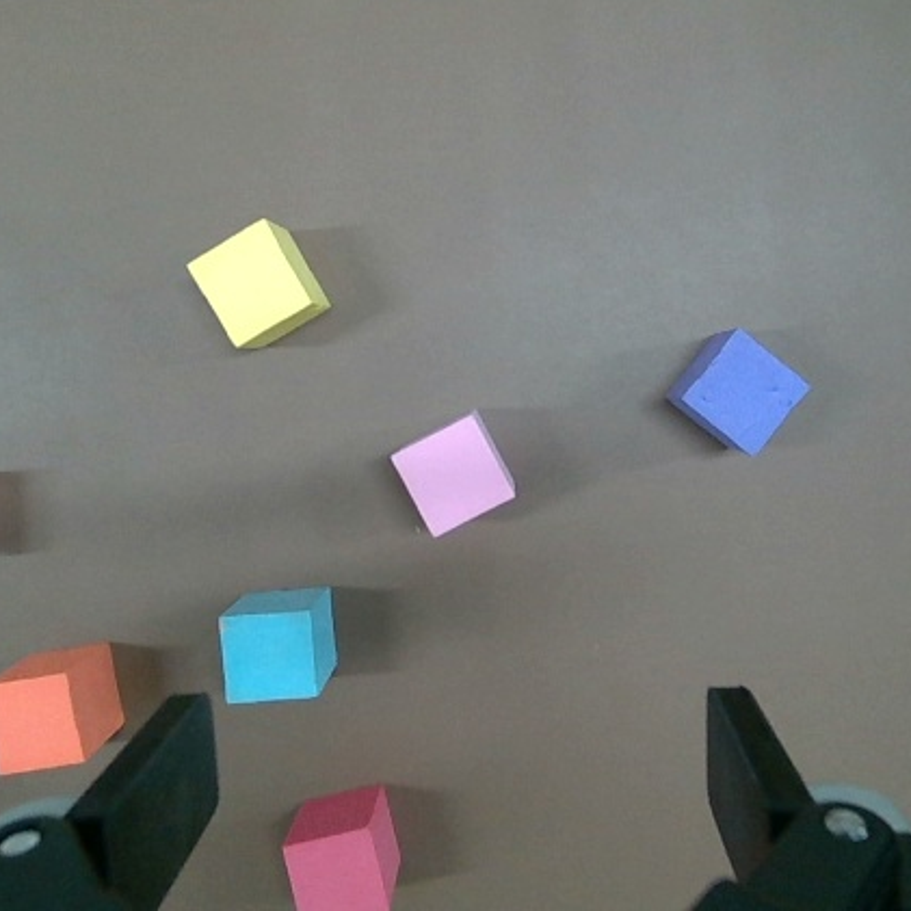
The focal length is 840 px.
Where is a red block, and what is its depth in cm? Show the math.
Position in the image: (342, 855)
Endpoints: (288, 867), (396, 844)
Apparent size = √((396 − 288)² + (867 − 844)²) = 110 px
Physical size ≈ 7.4 cm
Depth = focal length × physical size ÷ apparent size = 840 × 7.4 ÷ 110 = 56.5 cm
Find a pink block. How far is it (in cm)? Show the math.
Position in the image: (453, 468)
Endpoints: (413, 496), (497, 452)
Apparent size = √((497 − 413)² + (496 − 452)²) = 95 px
Physical size ≈ 6.1 cm
Depth = focal length × physical size ÷ apparent size = 840 × 6.1 ÷ 95 = 53.9 cm
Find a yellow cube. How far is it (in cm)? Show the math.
Position in the image: (256, 278)
Endpoints: (232, 238), (286, 332)
Apparent size = √((286 − 232)² + (332 − 238)²) = 108 px
Physical size ≈ 6.8 cm
Depth = focal length × physical size ÷ apparent size = 840 × 6.8 ÷ 108 = 52.9 cm
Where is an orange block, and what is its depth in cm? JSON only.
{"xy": [53, 706], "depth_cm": 54.7}
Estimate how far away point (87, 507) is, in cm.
60.3
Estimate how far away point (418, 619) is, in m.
0.602
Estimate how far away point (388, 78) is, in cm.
58.9
